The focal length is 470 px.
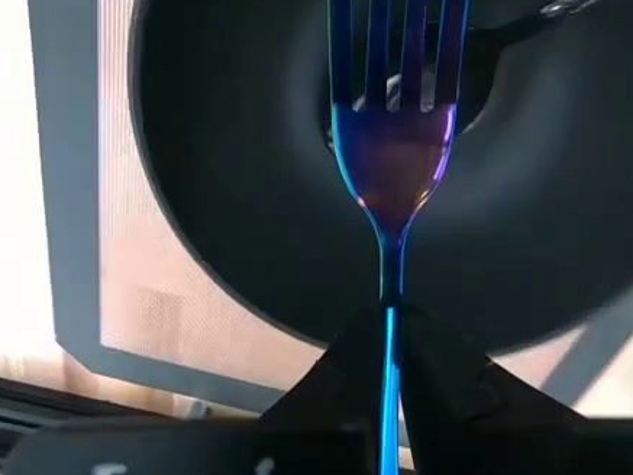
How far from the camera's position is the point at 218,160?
15.0cm

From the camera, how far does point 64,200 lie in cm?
22.1

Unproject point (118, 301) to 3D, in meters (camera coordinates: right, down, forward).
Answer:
(-0.102, 0.034, 0.250)

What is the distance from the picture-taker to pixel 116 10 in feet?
0.579

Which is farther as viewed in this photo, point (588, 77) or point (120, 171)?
point (120, 171)

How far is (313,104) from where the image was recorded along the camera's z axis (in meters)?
0.173

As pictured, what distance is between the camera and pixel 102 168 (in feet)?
0.691

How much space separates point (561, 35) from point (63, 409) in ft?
1.046

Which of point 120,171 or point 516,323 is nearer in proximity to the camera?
point 516,323

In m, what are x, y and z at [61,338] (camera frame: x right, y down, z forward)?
(-0.141, 0.056, 0.268)

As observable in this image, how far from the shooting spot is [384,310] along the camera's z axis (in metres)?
0.100

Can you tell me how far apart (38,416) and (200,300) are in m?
0.134

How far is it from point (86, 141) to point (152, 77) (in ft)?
0.331

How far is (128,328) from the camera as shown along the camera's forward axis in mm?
259

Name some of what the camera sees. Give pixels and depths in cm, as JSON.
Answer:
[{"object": "blue iridescent fork", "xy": [388, 155], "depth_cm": 10.2}]

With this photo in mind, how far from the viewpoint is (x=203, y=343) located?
0.259m

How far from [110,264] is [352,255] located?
133mm

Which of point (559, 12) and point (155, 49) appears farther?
point (559, 12)
